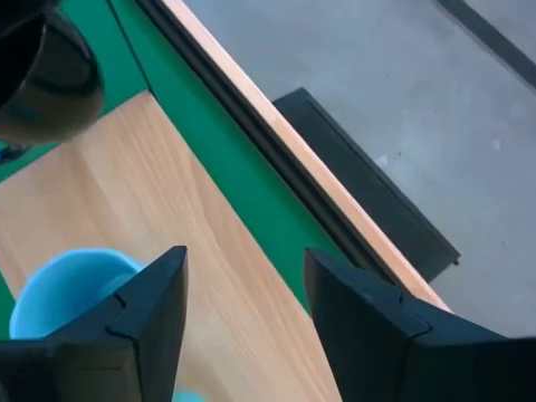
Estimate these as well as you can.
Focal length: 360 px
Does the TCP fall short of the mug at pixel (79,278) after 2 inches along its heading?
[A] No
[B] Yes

B

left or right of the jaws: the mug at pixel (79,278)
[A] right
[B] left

B

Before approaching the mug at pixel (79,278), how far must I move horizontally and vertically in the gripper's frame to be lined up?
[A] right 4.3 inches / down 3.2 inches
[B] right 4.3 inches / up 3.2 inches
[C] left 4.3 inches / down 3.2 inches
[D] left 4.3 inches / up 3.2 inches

C

